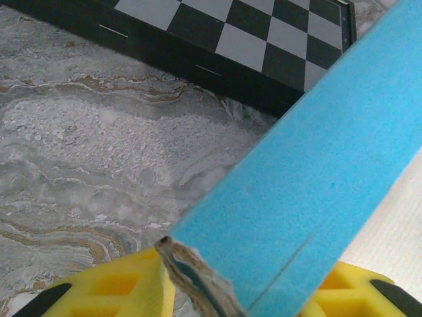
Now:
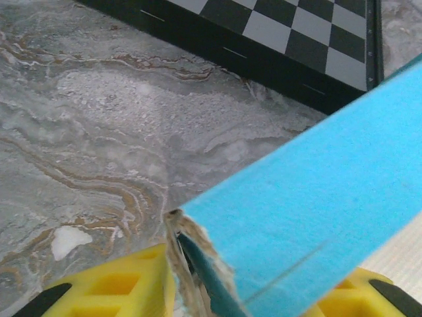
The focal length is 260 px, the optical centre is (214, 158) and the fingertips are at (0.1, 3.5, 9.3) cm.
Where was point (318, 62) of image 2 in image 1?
[296, 78]
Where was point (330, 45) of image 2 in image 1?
[307, 59]
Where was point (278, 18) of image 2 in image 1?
[252, 30]
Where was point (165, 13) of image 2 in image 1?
[128, 29]
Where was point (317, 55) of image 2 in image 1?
[295, 70]
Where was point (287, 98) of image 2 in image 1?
[265, 114]
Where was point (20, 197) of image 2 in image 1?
out of view
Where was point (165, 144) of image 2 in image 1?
[136, 180]
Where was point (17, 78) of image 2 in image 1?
out of view
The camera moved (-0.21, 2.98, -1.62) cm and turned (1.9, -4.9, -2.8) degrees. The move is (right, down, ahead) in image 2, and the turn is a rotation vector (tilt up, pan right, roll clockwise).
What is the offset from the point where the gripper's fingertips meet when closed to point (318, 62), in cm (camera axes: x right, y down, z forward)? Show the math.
Match in image 1: (296, 78)
Lens distortion: small
Without the rotation = (296, 78) rotated by (-1.9, 4.9, 2.8) degrees = (324, 90)
Parallax in y = 90 - 62 = 28 px
Pixels from centre = 90 - 158 = -68 px
Depth = (focal length * move down - pixels from centre * move ahead) / parallax = (260 * 2.98 - (-68) * (-1.62)) / 28 = (774.8 - 110.16) / 28 = 664.64 / 28 = 23.7 cm
Right of the camera: about 9.7 cm
Down from the camera: about -8.9 cm
From the fingertips = (right, down, depth) - fingertips = (9.7, -8.9, 23.7) - (0.1, 3.5, 9.3) = (9.6, -12.4, 14.4) cm
Between the fingers? no
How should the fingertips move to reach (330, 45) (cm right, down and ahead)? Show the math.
Match in image 1: (307, 59)
Lens distortion: small
Without the rotation = (307, 59) rotated by (-1.9, 4.9, 2.8) degrees = (336, 71)
Parallax in y = 71 - 45 = 26 px
Pixels from centre = 71 - 158 = -87 px
Depth = (focal length * move down - pixels from centre * move ahead) / parallax = (260 * 2.98 - (-87) * (-1.62)) / 26 = (774.8 - 140.94) / 26 = 633.86 / 26 = 24.4 cm
Right of the camera: about 11.1 cm
Down from the camera: about -10.7 cm
From the fingertips = (right, down, depth) - fingertips = (11.1, -10.7, 24.4) - (0.1, 3.5, 9.3) = (11.0, -14.2, 15.1) cm
Between the fingers? no
